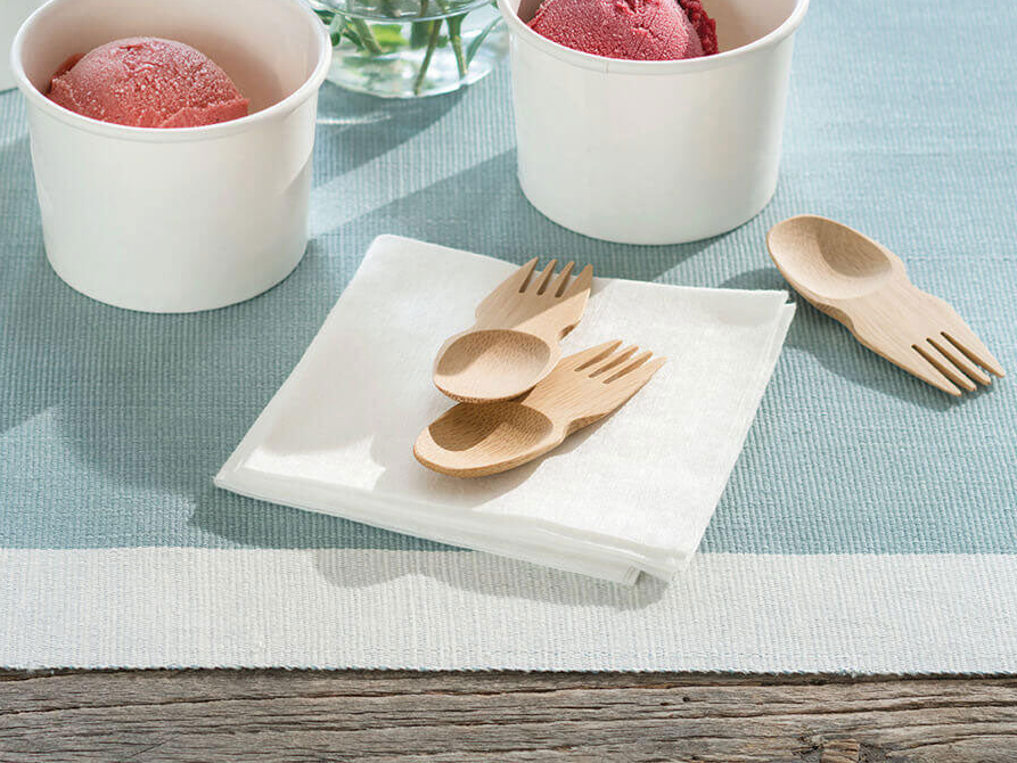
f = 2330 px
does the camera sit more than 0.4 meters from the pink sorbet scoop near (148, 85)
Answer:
yes
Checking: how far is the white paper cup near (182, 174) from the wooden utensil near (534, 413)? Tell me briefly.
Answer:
Best guess: 0.124 meters.
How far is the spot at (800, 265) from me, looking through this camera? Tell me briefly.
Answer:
Roughly 0.720 meters from the viewpoint.
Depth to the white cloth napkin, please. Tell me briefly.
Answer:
0.635 meters.
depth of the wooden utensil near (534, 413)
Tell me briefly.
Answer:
0.652 meters from the camera.
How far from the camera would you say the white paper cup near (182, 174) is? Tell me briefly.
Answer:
0.676 meters.
